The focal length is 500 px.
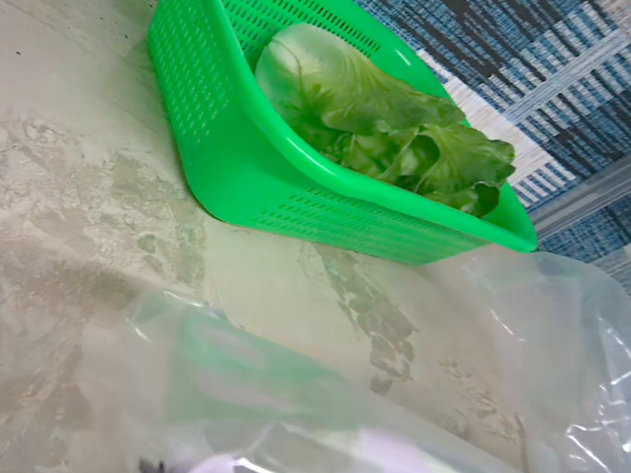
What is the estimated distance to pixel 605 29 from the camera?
70.0cm

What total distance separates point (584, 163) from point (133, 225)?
31.14 inches

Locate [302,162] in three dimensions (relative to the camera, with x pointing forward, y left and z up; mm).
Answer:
(269, 9, 37)

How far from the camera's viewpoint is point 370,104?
0.402m

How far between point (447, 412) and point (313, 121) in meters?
0.234

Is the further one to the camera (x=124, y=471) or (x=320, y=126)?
(x=320, y=126)

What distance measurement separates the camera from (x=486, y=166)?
48.0 centimetres

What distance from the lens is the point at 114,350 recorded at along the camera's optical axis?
0.749ft

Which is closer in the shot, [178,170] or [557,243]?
[178,170]

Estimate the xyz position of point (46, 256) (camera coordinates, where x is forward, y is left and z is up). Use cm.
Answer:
(22.2, 13.0, -1.0)

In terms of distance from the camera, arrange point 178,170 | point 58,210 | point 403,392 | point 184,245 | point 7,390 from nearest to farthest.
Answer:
point 7,390, point 58,210, point 184,245, point 178,170, point 403,392

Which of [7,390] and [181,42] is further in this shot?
[181,42]

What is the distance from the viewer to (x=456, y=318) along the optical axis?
1.808 feet

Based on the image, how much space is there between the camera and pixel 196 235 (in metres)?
0.316

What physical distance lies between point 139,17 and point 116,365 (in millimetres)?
302

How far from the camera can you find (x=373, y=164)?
40.2 cm

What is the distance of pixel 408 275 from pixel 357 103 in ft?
0.601

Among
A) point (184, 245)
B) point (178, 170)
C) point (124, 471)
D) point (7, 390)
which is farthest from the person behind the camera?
point (178, 170)

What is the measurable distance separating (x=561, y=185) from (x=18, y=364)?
2.919 feet

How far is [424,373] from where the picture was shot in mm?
447

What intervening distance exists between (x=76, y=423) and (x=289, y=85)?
0.315 metres

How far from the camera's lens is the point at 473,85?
716 millimetres

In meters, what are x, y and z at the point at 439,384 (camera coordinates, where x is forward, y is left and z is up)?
(0.457, -0.090, -0.110)
